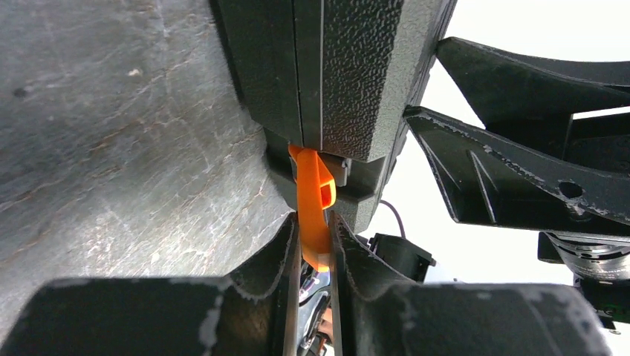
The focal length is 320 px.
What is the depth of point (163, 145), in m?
0.11
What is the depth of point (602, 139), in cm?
17.3
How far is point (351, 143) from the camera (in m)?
0.12
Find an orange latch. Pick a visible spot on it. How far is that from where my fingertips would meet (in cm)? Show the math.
Where the fingertips would meet: pixel (315, 219), depth ~ 14.9 cm
Orange latch: pixel (316, 181), depth ~ 13.2 cm
Forward = object depth - fingertip depth = 13.2 - 14.9 = -1.7 cm
Right of the fingertips ~ 0.0 cm
Down from the fingertips ~ -1.8 cm
Total distance = sqrt(forward**2 + right**2 + down**2) = sqrt((-1.7)**2 + 0.0**2 + (-1.8)**2) = 2.5 cm
